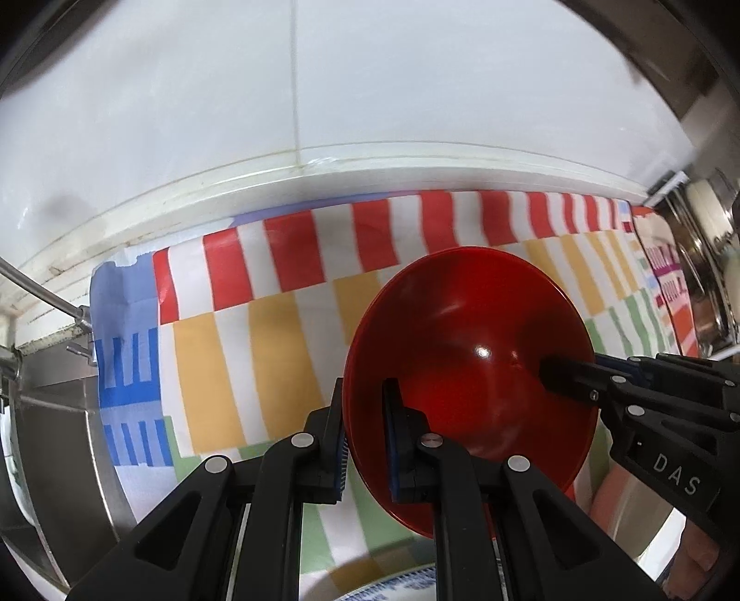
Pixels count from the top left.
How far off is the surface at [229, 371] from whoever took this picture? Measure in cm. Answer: 19.4 cm.
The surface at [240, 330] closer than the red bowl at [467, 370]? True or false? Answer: False.
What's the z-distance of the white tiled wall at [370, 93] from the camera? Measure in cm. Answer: 16.5 cm.
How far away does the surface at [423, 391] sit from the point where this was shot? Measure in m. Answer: 0.137 m.
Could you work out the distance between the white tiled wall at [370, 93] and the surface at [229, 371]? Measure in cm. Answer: 23.5 cm.
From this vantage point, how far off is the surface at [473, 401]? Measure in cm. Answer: 13.9 cm.
